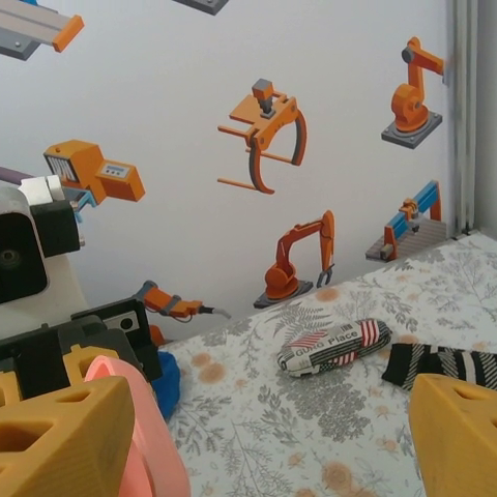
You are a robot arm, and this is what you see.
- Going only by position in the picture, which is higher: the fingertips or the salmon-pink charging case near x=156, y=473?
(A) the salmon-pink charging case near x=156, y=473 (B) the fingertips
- B
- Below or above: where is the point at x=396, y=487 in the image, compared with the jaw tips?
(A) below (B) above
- A
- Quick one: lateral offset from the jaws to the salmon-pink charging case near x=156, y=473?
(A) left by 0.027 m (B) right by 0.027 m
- A
